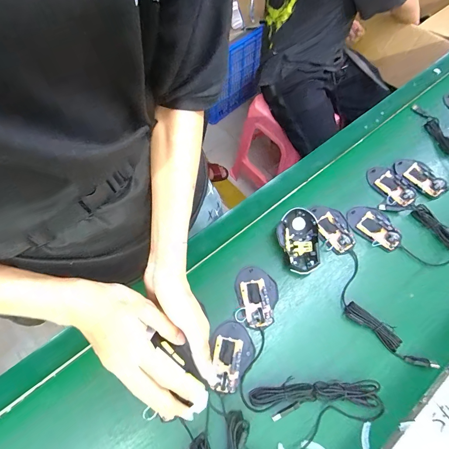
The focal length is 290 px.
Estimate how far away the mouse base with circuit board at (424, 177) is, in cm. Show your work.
Endpoints: (400, 160), (443, 194)
Real size ~ 11.8 cm
Apparent size = sqrt((443 - 400)**2 + (194 - 160)**2) = 55 px
Depth = focal length * real size / apparent size = 290 * 11.8 / 55 = 62.2 cm
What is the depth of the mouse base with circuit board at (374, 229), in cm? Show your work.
Endpoints: (350, 209), (401, 246)
Real size ~ 12.5 cm
Apparent size = sqrt((401 - 350)**2 + (246 - 209)**2) = 63 px
Depth = focal length * real size / apparent size = 290 * 12.5 / 63 = 57.5 cm
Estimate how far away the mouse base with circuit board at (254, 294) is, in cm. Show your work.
Endpoints: (256, 267), (256, 330)
Real size ~ 11.4 cm
Apparent size = 330 - 267 = 63 px
Depth = focal length * real size / apparent size = 290 * 11.4 / 63 = 52.5 cm
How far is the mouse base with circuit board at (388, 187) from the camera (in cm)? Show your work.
Endpoints: (369, 169), (409, 205)
Real size ~ 11.6 cm
Apparent size = sqrt((409 - 369)**2 + (205 - 169)**2) = 54 px
Depth = focal length * real size / apparent size = 290 * 11.6 / 54 = 62.3 cm
